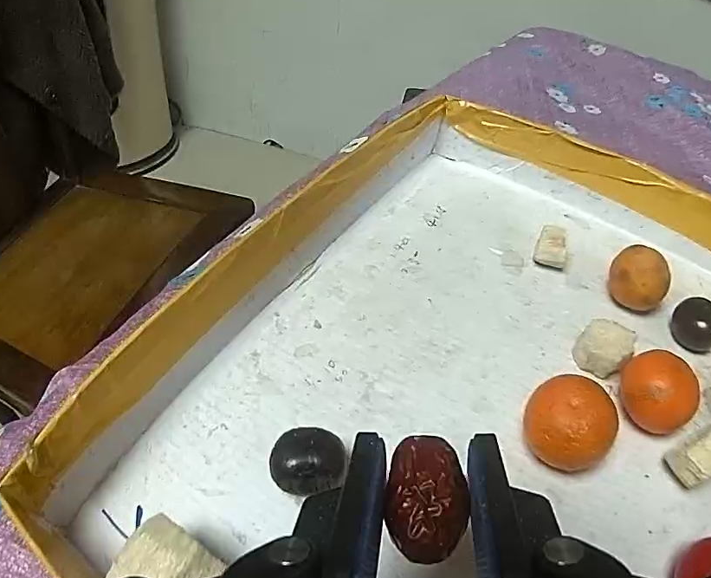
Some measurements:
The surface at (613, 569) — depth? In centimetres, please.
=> Somewhere near 6.5 cm.
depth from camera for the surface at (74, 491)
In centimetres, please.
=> 15.1 cm or so.
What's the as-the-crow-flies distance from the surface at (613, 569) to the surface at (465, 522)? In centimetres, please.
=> Somewhere around 4.1 cm.
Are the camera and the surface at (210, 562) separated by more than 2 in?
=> yes
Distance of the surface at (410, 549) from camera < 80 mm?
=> no
